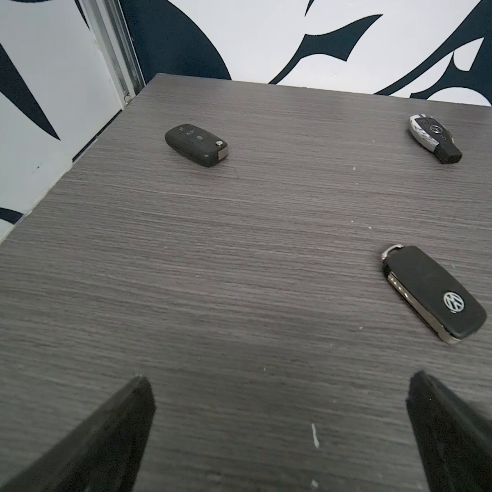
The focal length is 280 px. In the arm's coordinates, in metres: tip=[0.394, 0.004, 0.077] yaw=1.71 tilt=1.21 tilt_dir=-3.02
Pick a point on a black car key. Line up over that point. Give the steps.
Black car key: pixel (433, 292)
Where the gripper would land: (272, 430)
Gap right in the image ≈ 0.104 m
Gap up in the image ≈ 0.069 m
Image right, in the arm's axes = (cos(yaw), sin(yaw)) = (cos(1.71), sin(1.71)) = (-0.139, 0.990)
Image up, in the arm's axes = (-sin(yaw), cos(yaw)) = (-0.990, -0.139)
Move = gap right × image right + gap up × image up = 0.104 × (-0.139, 0.990) + 0.069 × (-0.990, -0.139) = (-0.083, 0.093) m
Goal = tip + move = (0.394, 0.004) + (-0.083, 0.093) = (0.311, 0.097) m
Length of the move = √((-0.083)² + 0.093²) = 0.125 m
Lined up already (within 0.02 m)? 0.125 ≥ 0.02, so no
